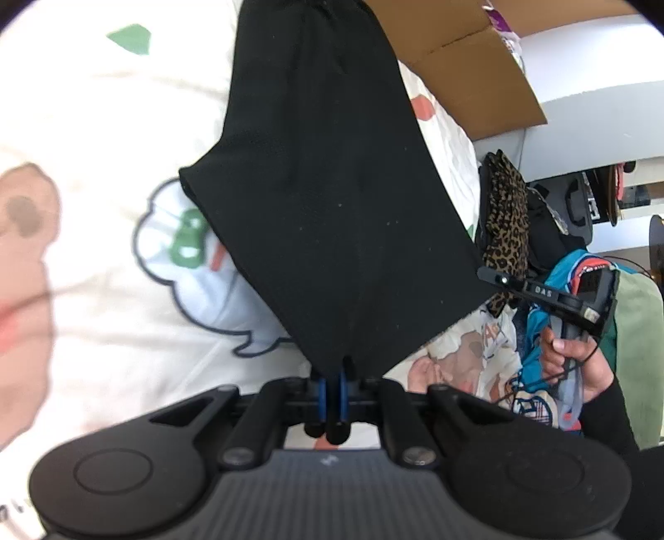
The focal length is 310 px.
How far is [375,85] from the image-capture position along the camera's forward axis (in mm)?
332

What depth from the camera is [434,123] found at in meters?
0.469

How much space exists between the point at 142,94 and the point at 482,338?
1.816 ft

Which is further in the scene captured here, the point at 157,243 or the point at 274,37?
the point at 274,37

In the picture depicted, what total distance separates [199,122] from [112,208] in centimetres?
10.0

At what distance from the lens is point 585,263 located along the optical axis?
55.6 centimetres

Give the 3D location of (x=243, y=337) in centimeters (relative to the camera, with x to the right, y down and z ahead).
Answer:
(-6.5, 3.7, 21.5)

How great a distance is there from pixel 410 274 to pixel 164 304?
0.799ft

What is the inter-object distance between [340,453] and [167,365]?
15.8 cm

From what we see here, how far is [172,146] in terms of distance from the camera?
186 millimetres

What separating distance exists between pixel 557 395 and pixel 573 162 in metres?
0.590

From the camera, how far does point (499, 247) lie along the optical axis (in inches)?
19.87

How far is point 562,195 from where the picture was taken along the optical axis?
0.793 m

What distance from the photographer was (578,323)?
0.299 m

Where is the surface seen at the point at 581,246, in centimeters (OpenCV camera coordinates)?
(78.1, -12.7, 70.6)

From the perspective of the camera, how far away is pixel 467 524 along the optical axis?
0.119 feet

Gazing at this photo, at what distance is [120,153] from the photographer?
0.158m

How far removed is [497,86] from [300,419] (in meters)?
0.656

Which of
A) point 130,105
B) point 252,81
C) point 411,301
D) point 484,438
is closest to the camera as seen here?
point 484,438

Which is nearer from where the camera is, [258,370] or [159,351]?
[159,351]

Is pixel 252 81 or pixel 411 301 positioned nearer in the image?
pixel 252 81

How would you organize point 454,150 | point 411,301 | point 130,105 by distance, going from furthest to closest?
1. point 454,150
2. point 411,301
3. point 130,105

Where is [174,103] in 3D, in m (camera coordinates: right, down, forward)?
(-0.124, -0.145, 0.185)
